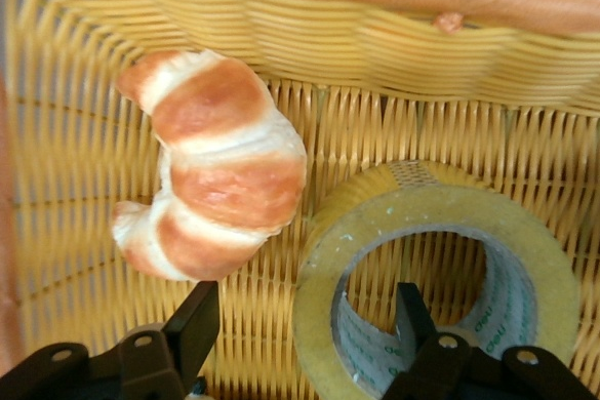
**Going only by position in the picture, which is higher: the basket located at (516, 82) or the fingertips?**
the basket located at (516, 82)

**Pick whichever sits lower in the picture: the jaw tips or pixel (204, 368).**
pixel (204, 368)

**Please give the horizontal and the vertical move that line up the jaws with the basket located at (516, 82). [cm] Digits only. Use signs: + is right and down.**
8.4, -9.5

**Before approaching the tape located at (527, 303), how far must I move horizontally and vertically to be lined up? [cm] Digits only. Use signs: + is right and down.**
9.0, -0.6

